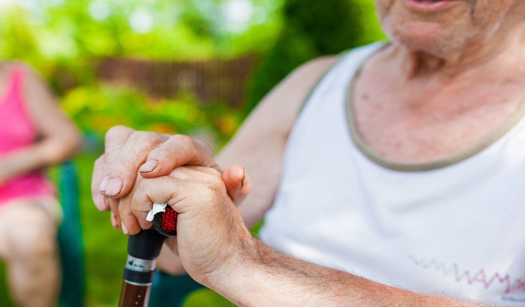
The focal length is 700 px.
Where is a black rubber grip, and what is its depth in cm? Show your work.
Location: (145, 244)
Edges: (127, 250), (165, 237)
Apparent size = sqrt((165 - 127)^2 + (250 - 237)^2) = 40 px
Real size: about 3.6 cm
Distance = focal length * real size / apparent size = 700 * 3.6 / 40 = 63.0 cm
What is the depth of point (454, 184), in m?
0.711
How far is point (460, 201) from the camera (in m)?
0.710
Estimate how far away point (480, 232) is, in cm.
69.6
